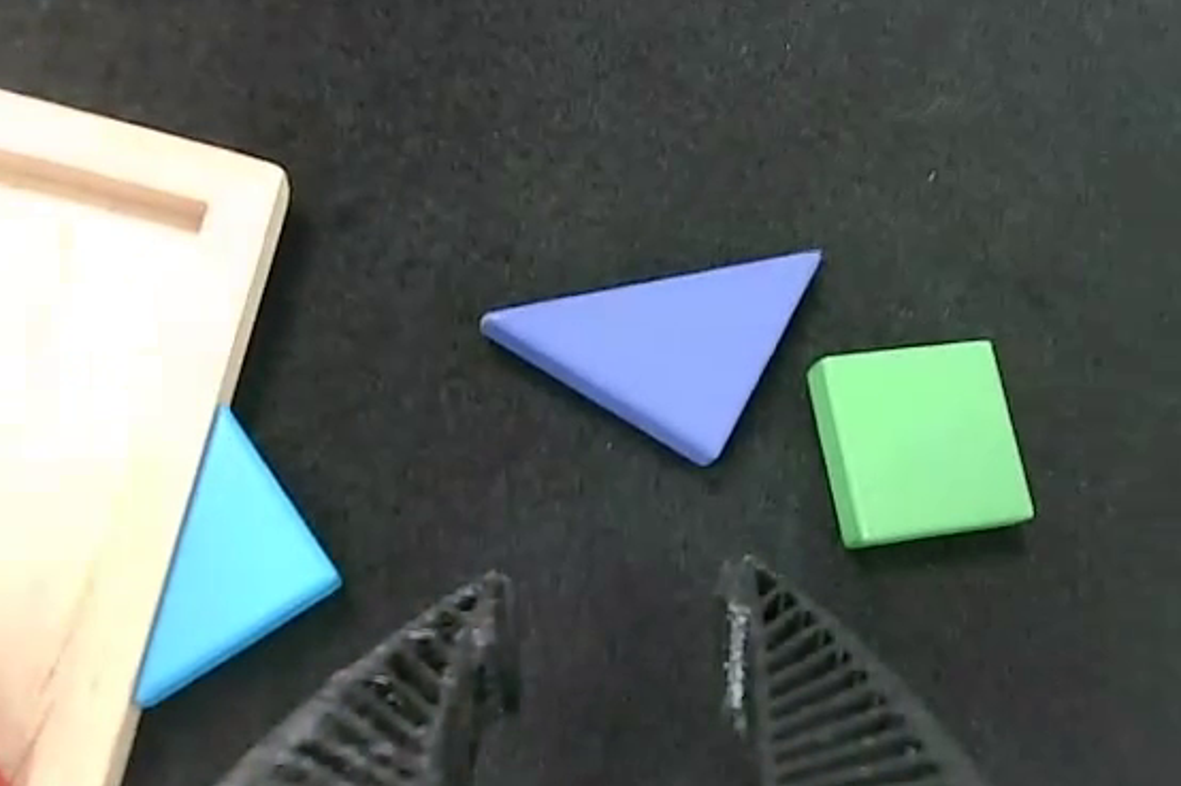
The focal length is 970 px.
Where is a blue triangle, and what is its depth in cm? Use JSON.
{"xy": [670, 354], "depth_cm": 17.3}
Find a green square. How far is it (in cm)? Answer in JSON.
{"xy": [915, 427], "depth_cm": 17.8}
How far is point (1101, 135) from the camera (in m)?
0.215
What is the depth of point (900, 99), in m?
0.207
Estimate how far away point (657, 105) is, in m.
0.194
